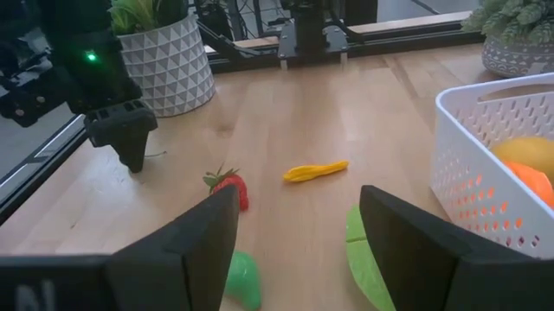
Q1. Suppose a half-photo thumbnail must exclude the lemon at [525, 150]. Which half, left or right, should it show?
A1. left

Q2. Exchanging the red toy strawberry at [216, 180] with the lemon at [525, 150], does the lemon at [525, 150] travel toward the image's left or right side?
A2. left

